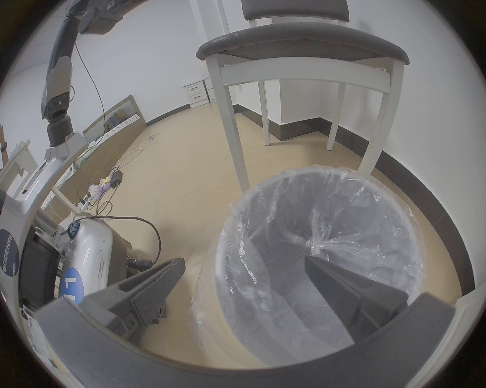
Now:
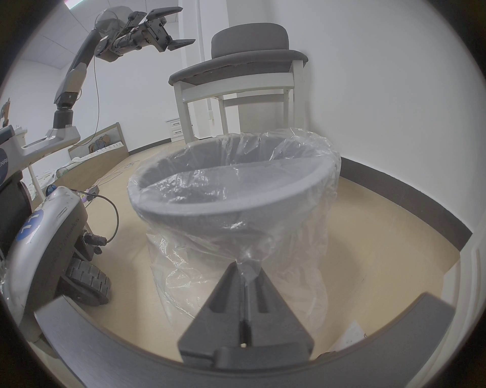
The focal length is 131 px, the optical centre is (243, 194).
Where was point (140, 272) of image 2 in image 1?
[194, 287]
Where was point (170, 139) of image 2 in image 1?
[189, 105]
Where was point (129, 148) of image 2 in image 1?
[146, 119]
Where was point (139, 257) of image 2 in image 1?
[188, 269]
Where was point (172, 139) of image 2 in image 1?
[191, 104]
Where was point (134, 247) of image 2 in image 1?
[179, 256]
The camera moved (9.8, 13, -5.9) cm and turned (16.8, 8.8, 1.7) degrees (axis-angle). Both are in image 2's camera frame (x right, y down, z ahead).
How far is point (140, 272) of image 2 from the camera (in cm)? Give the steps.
Match in image 1: (194, 287)
Lens distortion: too large to triangulate
Depth: about 24.9 cm
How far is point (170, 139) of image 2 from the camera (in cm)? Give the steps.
Match in image 1: (189, 105)
Lens distortion: too large to triangulate
Depth: about 249.6 cm
